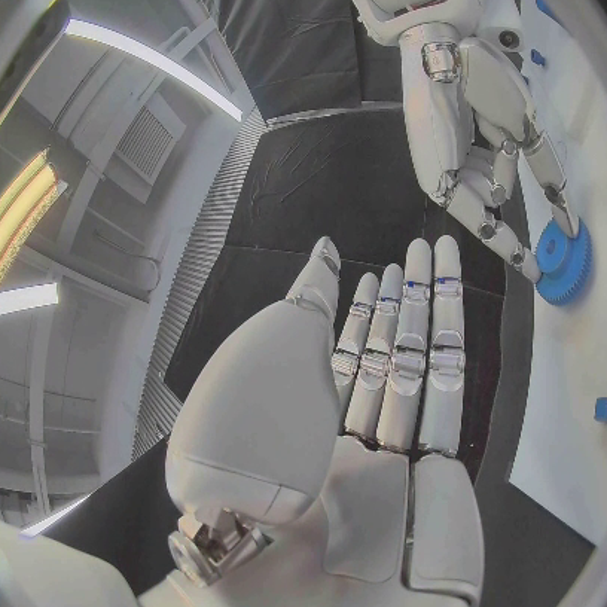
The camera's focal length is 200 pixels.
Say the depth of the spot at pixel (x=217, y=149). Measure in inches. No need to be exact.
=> 59 inches
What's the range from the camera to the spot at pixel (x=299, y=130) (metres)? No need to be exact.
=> 1.10 metres
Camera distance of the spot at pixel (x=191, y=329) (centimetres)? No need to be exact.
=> 100 centimetres
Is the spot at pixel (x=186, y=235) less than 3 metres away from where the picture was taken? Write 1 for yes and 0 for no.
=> 1
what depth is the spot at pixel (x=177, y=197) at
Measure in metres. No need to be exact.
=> 1.48 metres
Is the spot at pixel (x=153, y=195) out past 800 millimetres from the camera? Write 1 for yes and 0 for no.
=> 1
